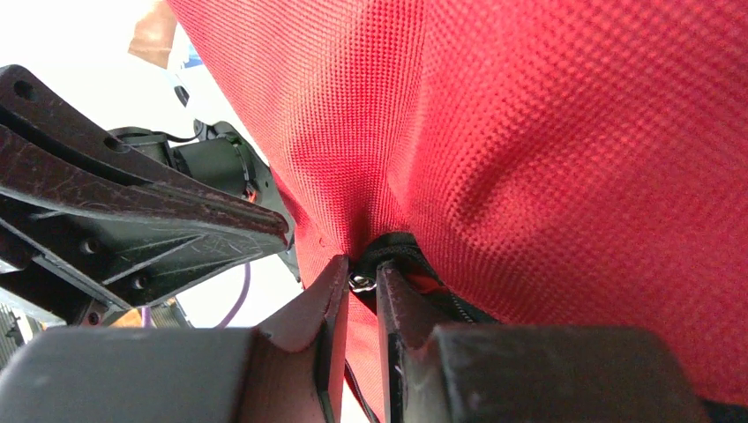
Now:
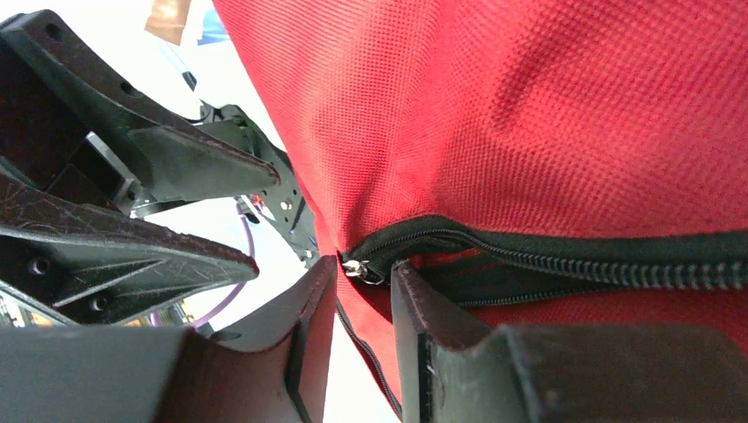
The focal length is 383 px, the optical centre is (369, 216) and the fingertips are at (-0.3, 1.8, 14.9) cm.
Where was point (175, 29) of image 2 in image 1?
[160, 53]
